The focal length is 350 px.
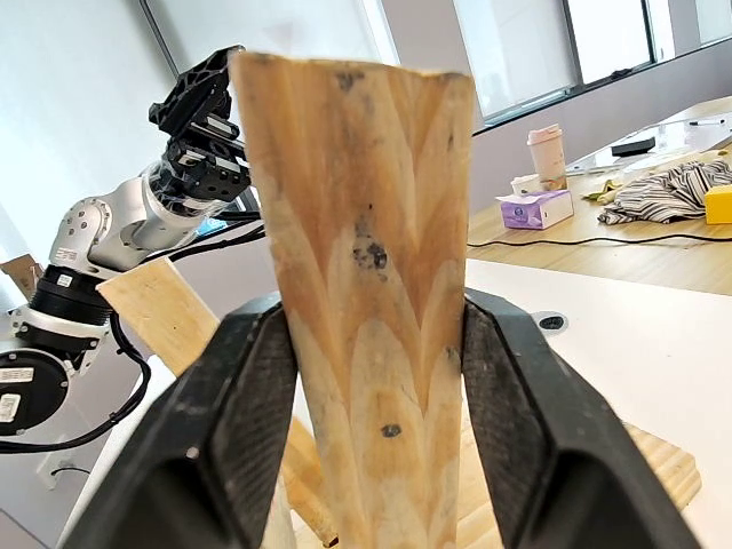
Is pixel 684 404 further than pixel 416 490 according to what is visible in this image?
Yes

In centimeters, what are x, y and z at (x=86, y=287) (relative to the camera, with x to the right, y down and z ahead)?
(-24.1, 0.1, 29.1)

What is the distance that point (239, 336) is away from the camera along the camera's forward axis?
6.8 cm

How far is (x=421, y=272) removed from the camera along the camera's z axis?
2.86 inches

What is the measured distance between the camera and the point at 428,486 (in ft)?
0.311

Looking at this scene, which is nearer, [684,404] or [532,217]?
[684,404]

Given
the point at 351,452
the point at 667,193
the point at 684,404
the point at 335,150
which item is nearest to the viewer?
the point at 335,150

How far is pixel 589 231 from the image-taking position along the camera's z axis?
2.171 ft

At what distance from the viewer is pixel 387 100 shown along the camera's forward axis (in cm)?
6.3

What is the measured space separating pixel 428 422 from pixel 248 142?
0.247ft

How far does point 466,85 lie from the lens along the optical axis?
6.7 centimetres

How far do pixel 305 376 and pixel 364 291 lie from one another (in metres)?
0.027

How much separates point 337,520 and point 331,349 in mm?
57

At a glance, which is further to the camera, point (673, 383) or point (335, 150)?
point (673, 383)

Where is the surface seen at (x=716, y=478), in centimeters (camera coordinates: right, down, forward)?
(21.2, 11.9, 20.9)

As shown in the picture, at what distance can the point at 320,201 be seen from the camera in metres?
0.067

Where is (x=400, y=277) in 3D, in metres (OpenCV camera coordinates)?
(0.006, -0.002, 0.072)

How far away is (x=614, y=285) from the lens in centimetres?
44.2

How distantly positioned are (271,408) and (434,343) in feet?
0.124

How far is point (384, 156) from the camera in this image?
0.065 metres

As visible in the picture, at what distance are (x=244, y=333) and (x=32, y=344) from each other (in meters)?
0.318

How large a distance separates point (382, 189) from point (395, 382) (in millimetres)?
45

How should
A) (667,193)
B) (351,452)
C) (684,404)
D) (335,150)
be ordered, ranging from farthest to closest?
(667,193) > (684,404) > (351,452) > (335,150)
